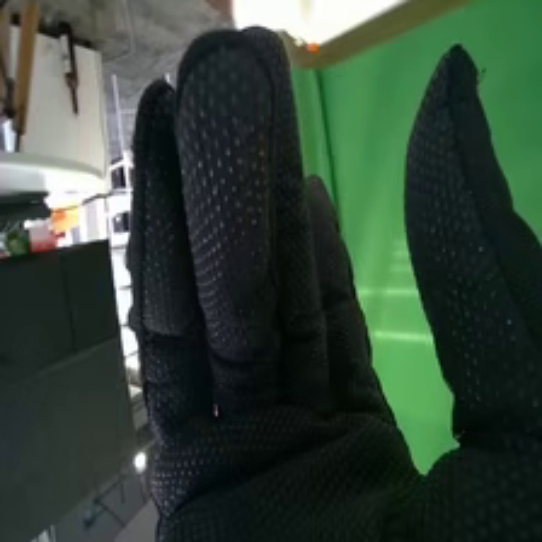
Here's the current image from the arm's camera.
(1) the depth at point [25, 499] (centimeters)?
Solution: 59.5 cm.
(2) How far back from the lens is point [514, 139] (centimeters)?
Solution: 86.5 cm.
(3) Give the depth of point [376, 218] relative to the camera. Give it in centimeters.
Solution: 114.4 cm.
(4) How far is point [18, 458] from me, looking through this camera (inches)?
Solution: 23.1 in.
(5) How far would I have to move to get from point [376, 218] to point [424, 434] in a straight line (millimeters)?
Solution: 531 mm.
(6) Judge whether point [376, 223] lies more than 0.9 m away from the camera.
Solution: Yes.
